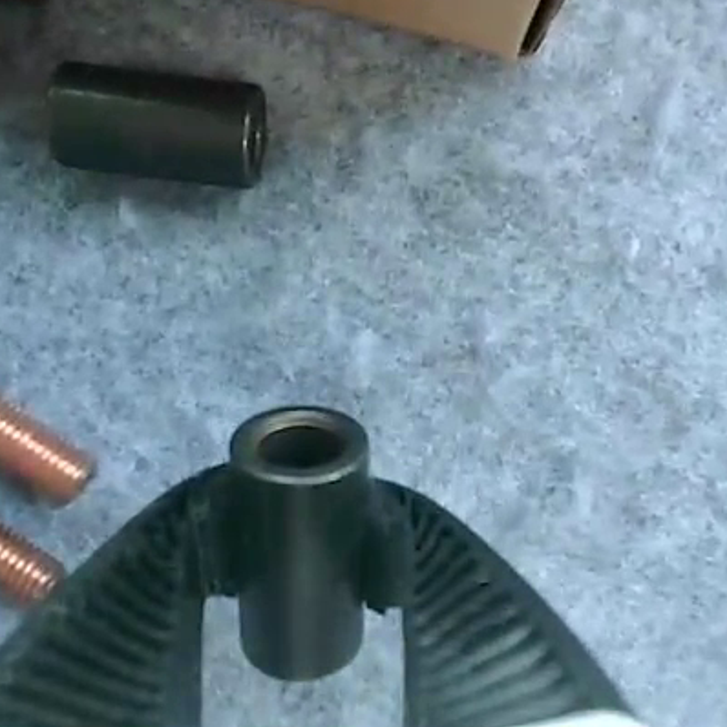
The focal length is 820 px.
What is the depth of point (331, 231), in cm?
14.9
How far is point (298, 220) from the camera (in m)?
0.149
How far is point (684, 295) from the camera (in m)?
0.150
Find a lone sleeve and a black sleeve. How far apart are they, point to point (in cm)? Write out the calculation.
Lone sleeve: at (158, 125), depth: about 13.8 cm
Black sleeve: at (296, 567), depth: about 10.8 cm
Gap in the image plane: about 7.1 cm
Depth gap = 13.8 - 10.8 = 3.0 cm
Distance = sqrt(gap in the image plane^2 + depth gap^2) = sqrt(7.1^2 + 3.0^2) = 7.7 cm
